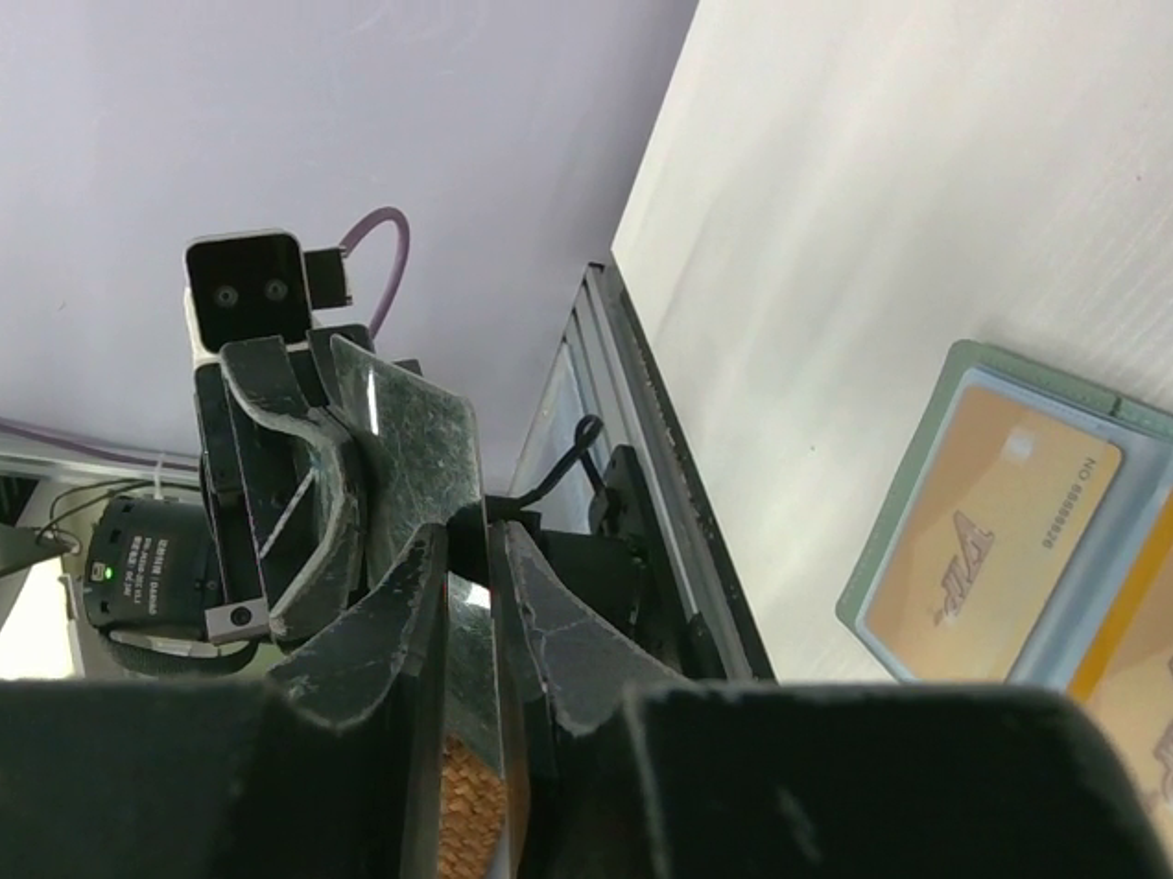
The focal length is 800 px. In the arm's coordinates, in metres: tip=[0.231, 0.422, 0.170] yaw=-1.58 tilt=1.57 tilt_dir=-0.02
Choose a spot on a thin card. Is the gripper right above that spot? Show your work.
Thin card: at (1022, 470)
Spot straight below the gripper: (1130, 630)
Gap right in the image ≈ -0.004 m
Gap up in the image ≈ 0.049 m
Image right, in the arm's axes = (cos(yaw), sin(yaw)) = (cos(-1.58), sin(-1.58)) = (-0.009, -1.000)
Image up, in the arm's axes = (-sin(yaw), cos(yaw)) = (1.000, -0.009)
Move = gap right * image right + gap up * image up = -0.004 * (-0.009, -1.000) + 0.049 * (1.000, -0.009) = (0.049, 0.004) m
Target = tip + move = (0.231, 0.422) + (0.049, 0.004) = (0.280, 0.426) m
Distance to move = sqrt(0.049^2 + 0.004^2) = 0.049 m
Lined up (within 0.02 m)? 0.049 >= 0.02, so no
